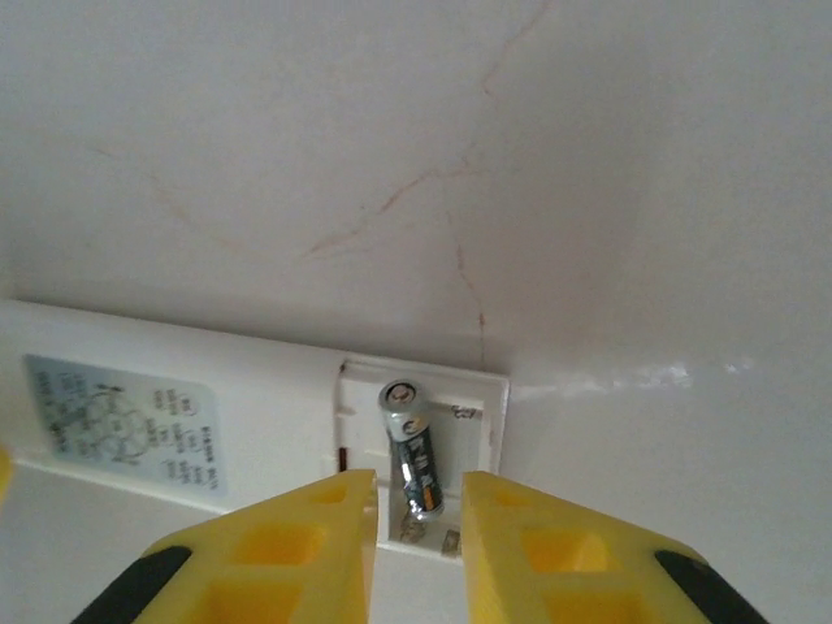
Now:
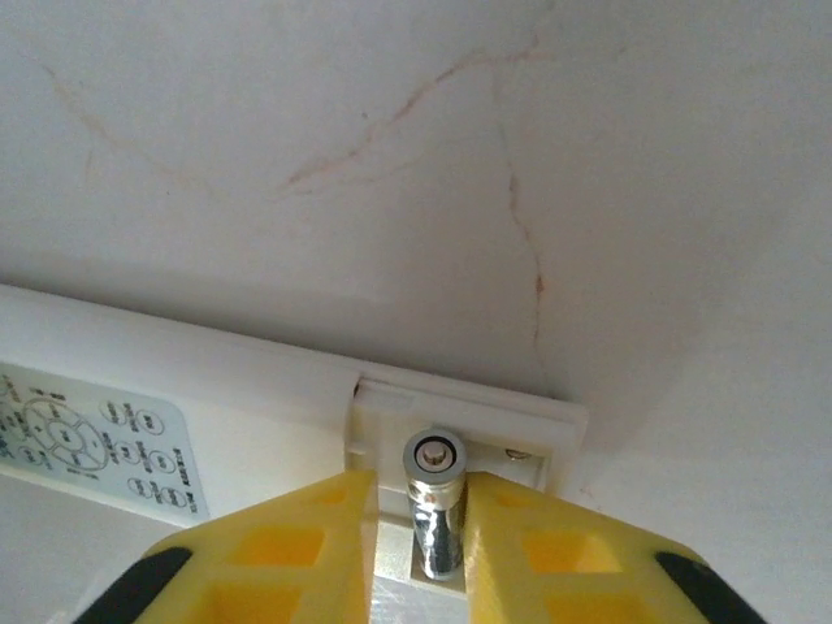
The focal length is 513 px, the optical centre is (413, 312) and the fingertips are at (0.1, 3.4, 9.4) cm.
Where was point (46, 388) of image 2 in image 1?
[108, 382]
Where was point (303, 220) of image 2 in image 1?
[320, 275]
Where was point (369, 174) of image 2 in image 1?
[365, 246]
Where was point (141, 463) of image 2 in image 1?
[174, 445]
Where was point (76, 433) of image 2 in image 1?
[125, 422]
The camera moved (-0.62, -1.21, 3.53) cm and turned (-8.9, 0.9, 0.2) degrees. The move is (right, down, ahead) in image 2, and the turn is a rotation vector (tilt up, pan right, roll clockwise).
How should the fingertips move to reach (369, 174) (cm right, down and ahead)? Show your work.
Match in image 1: (365, 246)
Lens distortion: small
Without the rotation = (365, 246) rotated by (8.9, -0.9, -0.2) degrees = (355, 163)
Parallax in x = 355 - 369 = -14 px
Pixels from centre = 355 - 413 = -58 px
Depth = (focal length * move right - pixels from centre * move ahead) / parallax = (513 * (-0.62) - (-58) * 3.53) / (-14) = (-318.06 - (-204.74)) / (-14) = -113.32 / (-14) = 8.1 cm
Right of the camera = (x - centre x) * depth / focal length = (369 - 413) * 8.1 / 513 = -0.7 cm
Down from the camera = (y - centre y) * depth / focal length = (174 - 312) * 8.1 / 513 = -2.2 cm
Offset = (right, down, depth) - fingertips = (-0.7, -2.2, 8.1) - (0.1, 3.4, 9.4) = (-0.8, -5.6, -1.3) cm
Is that point where the fingertips would close? no
